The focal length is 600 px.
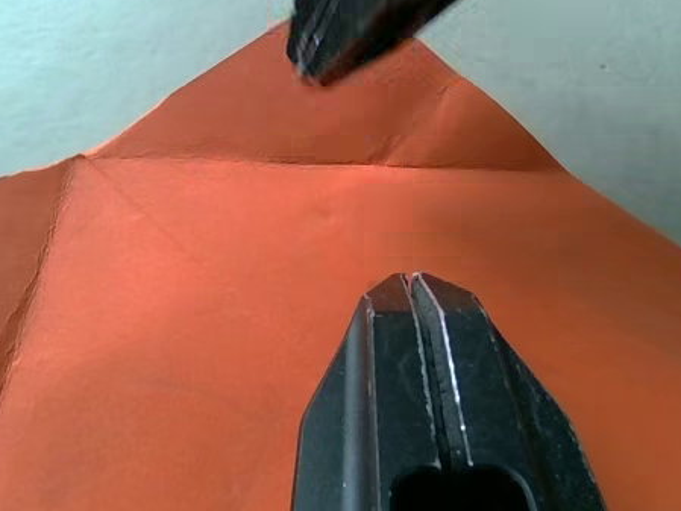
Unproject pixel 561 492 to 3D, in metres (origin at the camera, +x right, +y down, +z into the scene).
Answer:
(0.021, 0.023, 0.056)

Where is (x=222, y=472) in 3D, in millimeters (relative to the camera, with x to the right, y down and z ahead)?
(-17, 32, 88)

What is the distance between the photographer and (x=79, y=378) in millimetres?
94

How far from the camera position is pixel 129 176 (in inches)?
4.49

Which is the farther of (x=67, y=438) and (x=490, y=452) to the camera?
(x=67, y=438)

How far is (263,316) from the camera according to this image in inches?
3.98

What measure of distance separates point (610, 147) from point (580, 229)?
36 millimetres

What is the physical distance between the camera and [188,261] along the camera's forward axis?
0.348 feet

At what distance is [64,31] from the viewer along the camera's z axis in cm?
14.3

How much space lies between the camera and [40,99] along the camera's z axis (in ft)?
0.425

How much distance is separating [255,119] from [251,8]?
5.1cm

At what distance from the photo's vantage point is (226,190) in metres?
0.115

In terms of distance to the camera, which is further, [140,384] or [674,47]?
[674,47]

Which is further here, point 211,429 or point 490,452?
point 211,429

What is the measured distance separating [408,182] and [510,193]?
0.067 ft

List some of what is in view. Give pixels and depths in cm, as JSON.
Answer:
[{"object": "sheet", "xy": [152, 287], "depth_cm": 10.3}]

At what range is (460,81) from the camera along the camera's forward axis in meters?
0.141
